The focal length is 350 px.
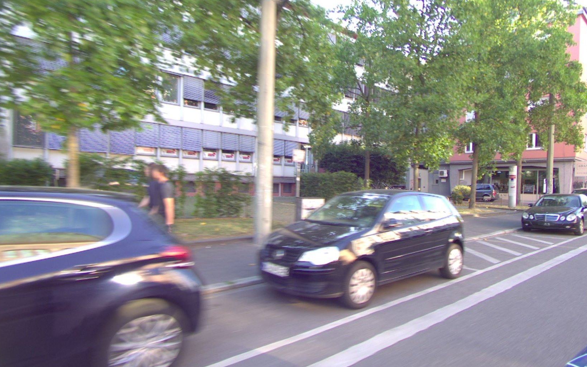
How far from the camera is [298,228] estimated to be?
197 inches

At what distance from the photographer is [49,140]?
18479mm

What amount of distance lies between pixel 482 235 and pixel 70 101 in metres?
11.8

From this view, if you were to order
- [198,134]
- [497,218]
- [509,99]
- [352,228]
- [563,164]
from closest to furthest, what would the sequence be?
[352,228]
[497,218]
[509,99]
[198,134]
[563,164]

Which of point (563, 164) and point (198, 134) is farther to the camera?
point (563, 164)

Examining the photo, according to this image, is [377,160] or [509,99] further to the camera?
[377,160]

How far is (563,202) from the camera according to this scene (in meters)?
13.3

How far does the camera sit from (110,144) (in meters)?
20.5

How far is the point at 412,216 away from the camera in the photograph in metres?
5.54

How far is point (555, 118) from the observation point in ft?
80.1

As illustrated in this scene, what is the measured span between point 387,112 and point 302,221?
42.7ft

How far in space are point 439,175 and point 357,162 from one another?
17.1m

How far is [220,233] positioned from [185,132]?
16.0 metres

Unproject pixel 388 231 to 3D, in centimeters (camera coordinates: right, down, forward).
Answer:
(130, 63, 484)

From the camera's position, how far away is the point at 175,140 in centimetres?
2298

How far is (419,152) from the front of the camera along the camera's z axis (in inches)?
763

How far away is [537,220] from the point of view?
42.1ft

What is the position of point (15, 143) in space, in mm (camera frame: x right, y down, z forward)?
(-13949, -1930, 17777)

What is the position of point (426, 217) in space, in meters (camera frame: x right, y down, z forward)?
(2.10, 0.52, 5.58)

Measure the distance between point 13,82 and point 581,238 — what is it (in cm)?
1567

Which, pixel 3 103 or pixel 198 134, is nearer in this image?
pixel 3 103

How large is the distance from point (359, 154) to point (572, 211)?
14.8m

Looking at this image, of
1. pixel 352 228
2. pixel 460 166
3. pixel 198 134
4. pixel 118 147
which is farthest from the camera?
pixel 460 166
